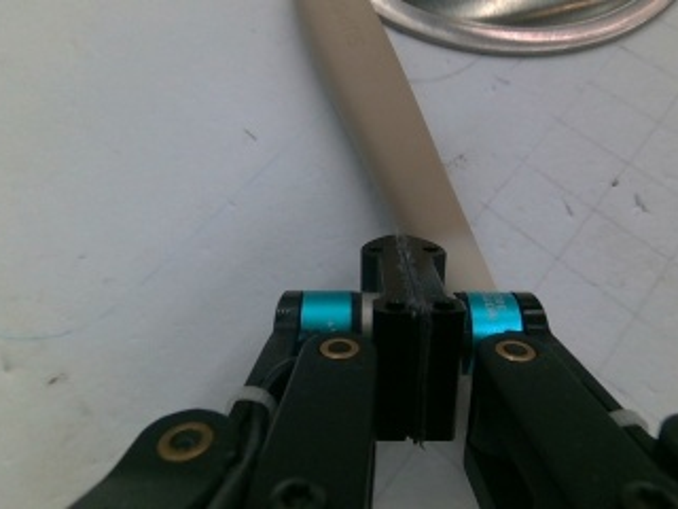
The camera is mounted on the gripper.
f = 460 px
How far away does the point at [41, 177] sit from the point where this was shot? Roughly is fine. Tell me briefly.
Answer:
From where the picture was taken, the point at [41, 177] is about 14 cm away.
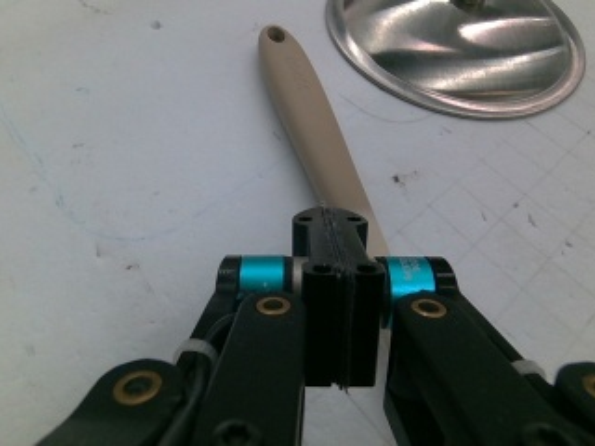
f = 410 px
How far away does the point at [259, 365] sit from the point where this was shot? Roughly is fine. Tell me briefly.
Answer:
From where the picture was taken, the point at [259, 365] is about 6 cm away.
